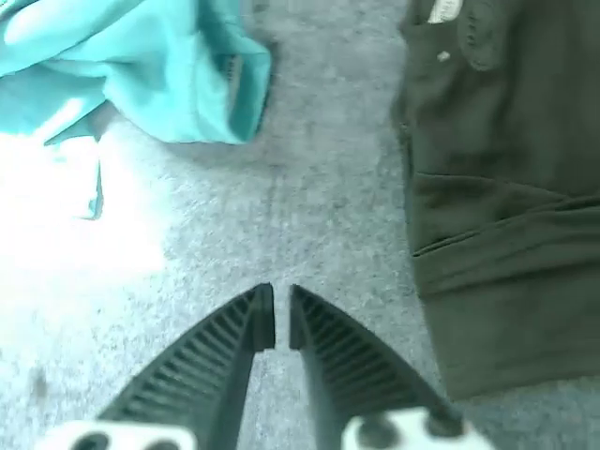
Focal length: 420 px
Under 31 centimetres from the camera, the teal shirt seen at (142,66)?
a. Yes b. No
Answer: a
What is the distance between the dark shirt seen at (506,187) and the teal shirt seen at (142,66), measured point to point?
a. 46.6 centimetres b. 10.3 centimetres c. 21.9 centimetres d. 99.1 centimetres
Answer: c
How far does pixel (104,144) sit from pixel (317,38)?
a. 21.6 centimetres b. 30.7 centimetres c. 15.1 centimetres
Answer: c
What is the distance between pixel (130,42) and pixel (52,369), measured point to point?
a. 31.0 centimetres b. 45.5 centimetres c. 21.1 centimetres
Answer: c
